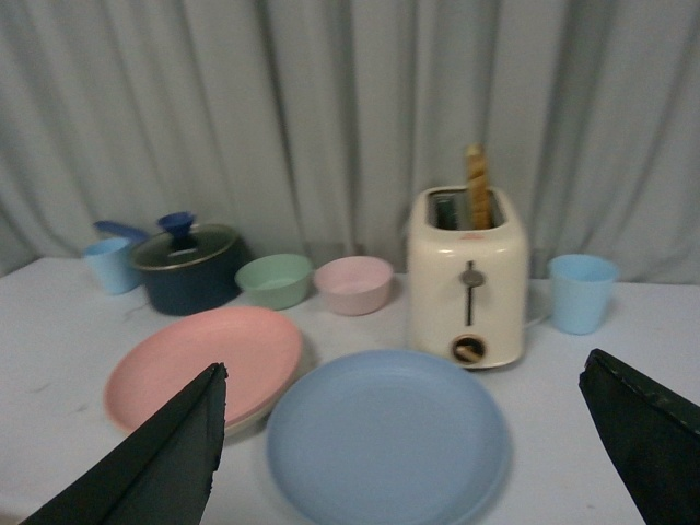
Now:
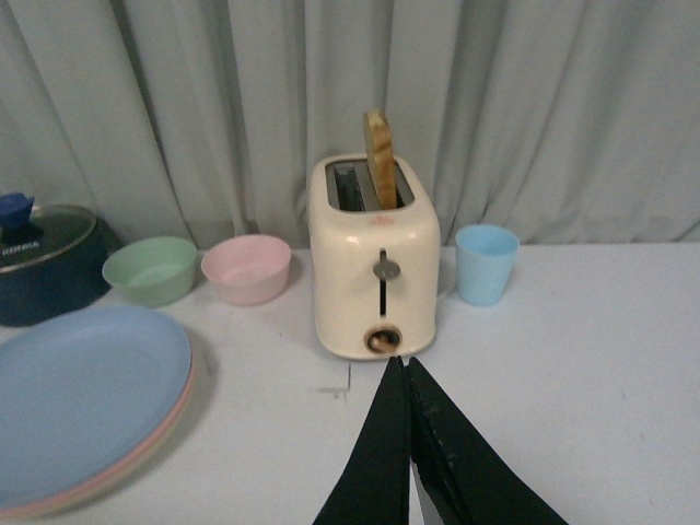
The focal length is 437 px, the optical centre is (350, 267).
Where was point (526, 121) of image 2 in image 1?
[627, 155]
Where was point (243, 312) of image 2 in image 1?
[346, 320]
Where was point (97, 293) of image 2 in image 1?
[232, 295]
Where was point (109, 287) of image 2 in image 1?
[241, 291]
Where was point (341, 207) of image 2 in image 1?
[438, 227]
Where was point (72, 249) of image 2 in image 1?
[217, 256]
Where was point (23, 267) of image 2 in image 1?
[181, 267]
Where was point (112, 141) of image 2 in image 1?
[255, 173]
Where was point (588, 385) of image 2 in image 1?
hidden
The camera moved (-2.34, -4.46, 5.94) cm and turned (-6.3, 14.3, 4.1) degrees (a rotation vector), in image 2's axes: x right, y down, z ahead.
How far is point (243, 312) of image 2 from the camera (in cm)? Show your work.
Same point in image 1: (346, 320)
Lens distortion: small
Corrected for the turn = (346, 320) rotated by (6.3, -14.3, -4.1) degrees = (237, 277)
Disparity in y = 277 − 312 = -35 px
Pixels from centre = 277 − 267 = 10 px
Depth = (focal length × move down − pixels from centre × move ahead) / disparity = (437 × (-4.46) − 10 × 5.94) / (-35) = (-1949.02 − 59.4) / (-35) = -2008.42 / (-35) = 57.4 cm
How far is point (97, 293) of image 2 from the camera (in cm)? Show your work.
Same point in image 1: (232, 295)
Lens distortion: small
Corrected for the turn = (232, 295) rotated by (6.3, -14.3, -4.1) degrees = (105, 261)
Disparity in y = 261 − 293 = -32 px
Pixels from centre = 261 − 267 = -6 px
Depth = (focal length × move down − pixels from centre × move ahead) / disparity = (437 × (-4.46) − (-6) × 5.94) / (-32) = (-1949.02 − (-35.64)) / (-32) = -1913.38 / (-32) = 59.8 cm
